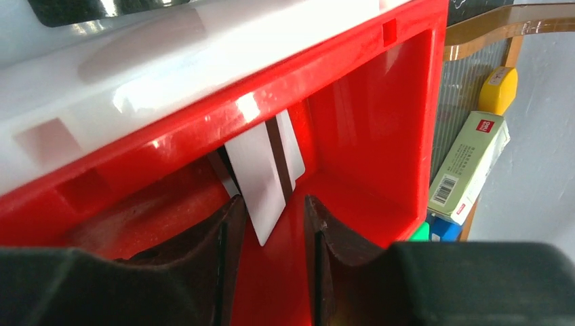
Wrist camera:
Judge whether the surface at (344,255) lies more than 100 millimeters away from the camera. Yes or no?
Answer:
No.
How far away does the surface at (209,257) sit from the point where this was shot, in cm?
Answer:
Close to 8.1 centimeters.
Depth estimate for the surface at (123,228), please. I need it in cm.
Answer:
Roughly 13.8 centimeters from the viewpoint.
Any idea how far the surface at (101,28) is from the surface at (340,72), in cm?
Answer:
8.9 centimeters or so.
